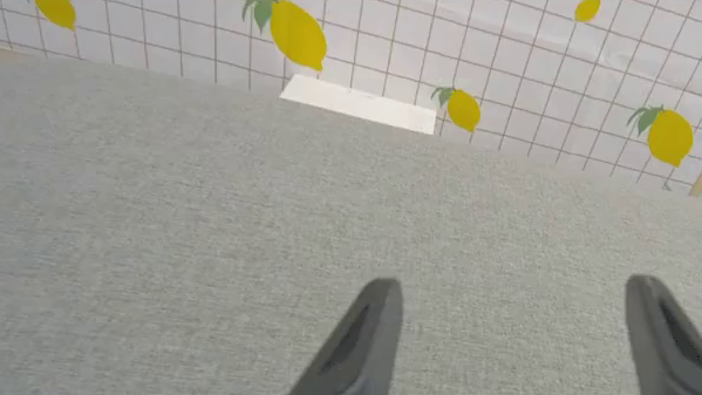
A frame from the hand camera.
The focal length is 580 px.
Out of pixel [11, 73] and pixel [672, 87], which one is the farther away?
pixel [672, 87]

Could you estimate how far pixel [694, 20] is from the camera? Measure in centimeters. A rough figure will do. Number only.
74

Work out how far pixel [244, 185] is from the camera's viewpoint. Measure in centimeters. A rough figure will do. Number only.
31

I need to know which is nearer the camera, pixel [89, 373] or pixel [216, 39].
pixel [89, 373]

Please tell me the depth of pixel [60, 346] as seen from the camera. Measure in centimeters. A rough figure will do. Number only.
22

Checking: how far is pixel [244, 185] from pixel [216, 39]? Measure in centimeters. A rough figure will do. Number only.
65

